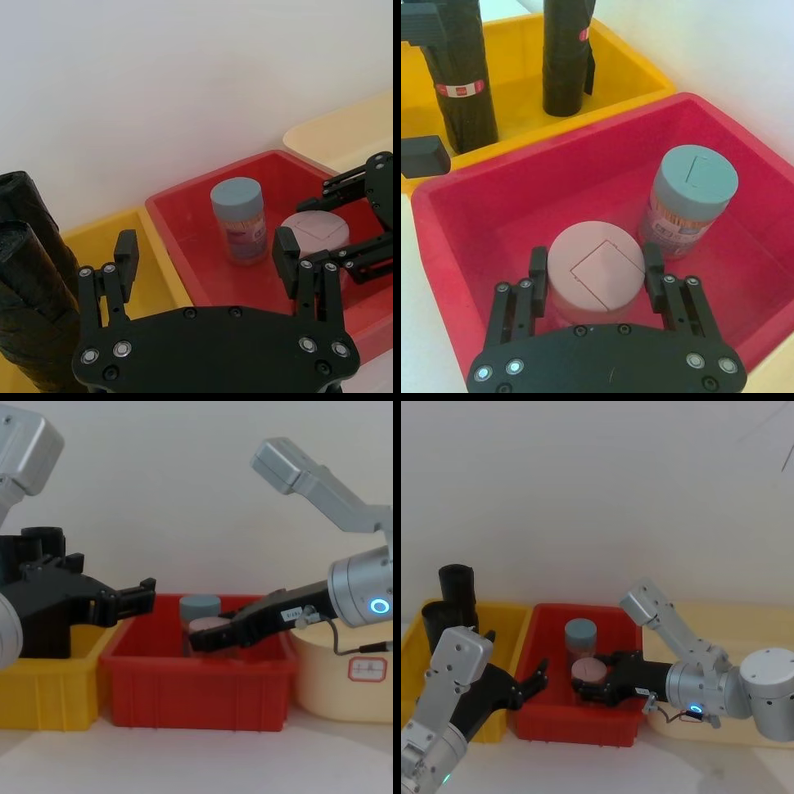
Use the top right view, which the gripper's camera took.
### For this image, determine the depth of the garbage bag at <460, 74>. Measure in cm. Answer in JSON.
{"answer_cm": 22.5}

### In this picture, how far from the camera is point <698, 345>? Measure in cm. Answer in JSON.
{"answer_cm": 10.6}

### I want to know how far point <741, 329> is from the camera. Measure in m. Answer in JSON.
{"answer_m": 0.228}

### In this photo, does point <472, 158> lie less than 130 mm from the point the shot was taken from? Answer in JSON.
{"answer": false}

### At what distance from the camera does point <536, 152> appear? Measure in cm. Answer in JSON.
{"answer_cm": 21.6}

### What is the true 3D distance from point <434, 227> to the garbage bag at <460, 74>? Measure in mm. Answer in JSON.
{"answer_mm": 117}

